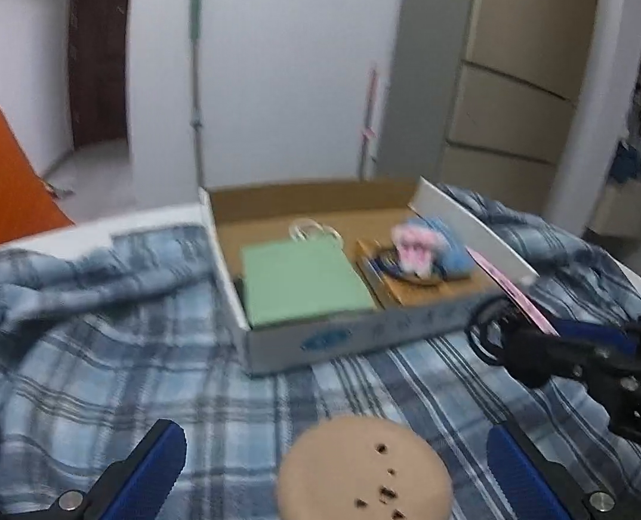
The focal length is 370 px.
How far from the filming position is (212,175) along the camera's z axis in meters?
1.33

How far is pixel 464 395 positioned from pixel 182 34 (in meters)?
1.32

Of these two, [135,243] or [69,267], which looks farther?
[135,243]

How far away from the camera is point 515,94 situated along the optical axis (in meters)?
0.92

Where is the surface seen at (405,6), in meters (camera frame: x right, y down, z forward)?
(0.294, -0.963, 1.101)

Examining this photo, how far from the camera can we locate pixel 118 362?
20.2cm

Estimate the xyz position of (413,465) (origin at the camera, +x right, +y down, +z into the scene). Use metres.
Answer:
(0.044, 0.095, 0.148)

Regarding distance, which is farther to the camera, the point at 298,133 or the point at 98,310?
the point at 298,133

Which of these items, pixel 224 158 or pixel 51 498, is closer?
pixel 51 498

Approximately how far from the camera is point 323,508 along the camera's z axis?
127 millimetres

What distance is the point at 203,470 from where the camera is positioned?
0.488 feet

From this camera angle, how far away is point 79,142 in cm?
317.4

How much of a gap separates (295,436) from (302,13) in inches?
53.00

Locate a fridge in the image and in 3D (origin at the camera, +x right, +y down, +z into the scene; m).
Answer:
(528, 46), at (0.595, -0.667, 0.829)

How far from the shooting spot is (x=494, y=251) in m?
0.31

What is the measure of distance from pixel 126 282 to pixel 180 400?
0.10 m

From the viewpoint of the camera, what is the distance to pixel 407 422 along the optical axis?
7.30 inches
